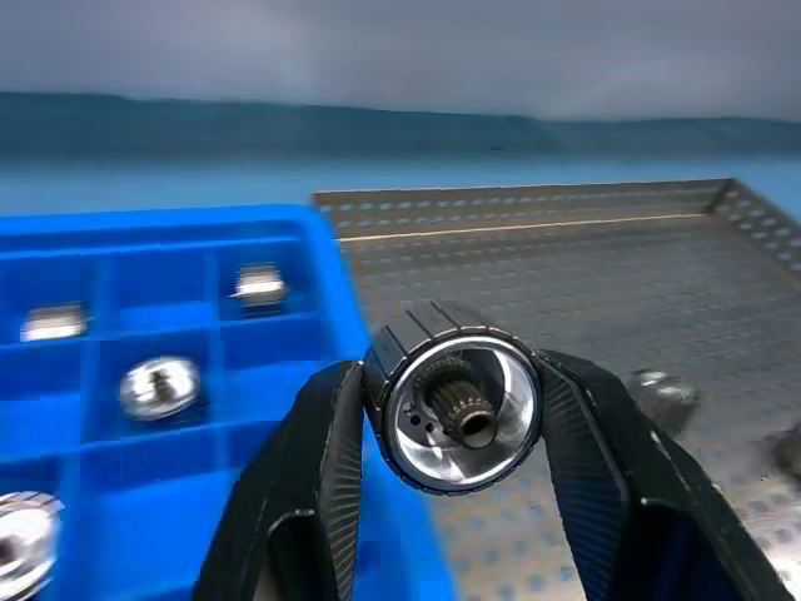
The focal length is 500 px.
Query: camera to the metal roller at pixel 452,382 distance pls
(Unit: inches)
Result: 3.9
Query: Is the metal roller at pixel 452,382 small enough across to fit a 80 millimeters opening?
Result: Yes
